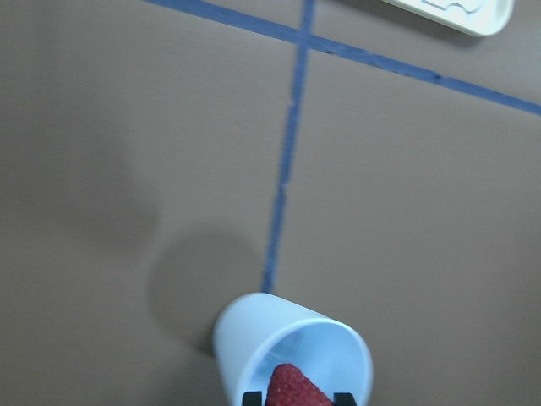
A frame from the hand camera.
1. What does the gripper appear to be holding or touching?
A dark red item
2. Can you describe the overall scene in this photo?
A plain grey-brown surface is marked with blue lines that meet near the top. A white cup-like container sits near the bottom with a dark red item at its opening, and part of a white object shows in the top right corner. Dark gripper tips are just visible at the bottom edge.
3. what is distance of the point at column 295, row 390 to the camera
The estimated depth of the point at column 295, row 390 from the camera is 155 mm.
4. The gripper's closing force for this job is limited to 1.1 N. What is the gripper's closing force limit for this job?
The closing force limit is 1.1 N.
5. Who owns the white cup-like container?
Can't tell from the photo
